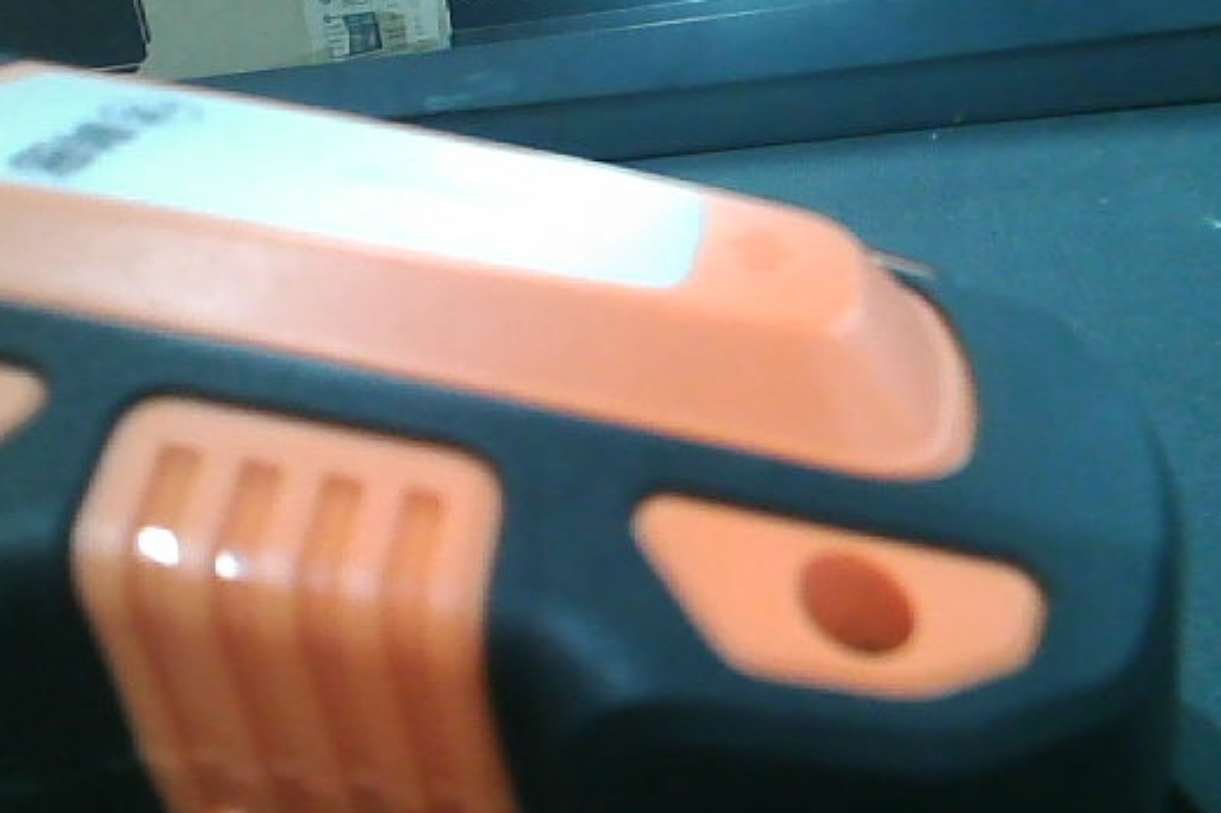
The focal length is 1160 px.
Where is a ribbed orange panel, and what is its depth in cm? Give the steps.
Location: (301, 659)
Edges: (86, 606), (484, 666)
Span in the image = sqrt((484 - 86)^2 + (666 - 606)^2) = 402 px
Real span: about 2.1 cm
Depth = focal length * real span / span in the image = 1160 * 2.1 / 402 = 6.1 cm
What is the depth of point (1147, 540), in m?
0.064
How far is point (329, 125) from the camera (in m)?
0.094
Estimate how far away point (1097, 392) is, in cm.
7.5
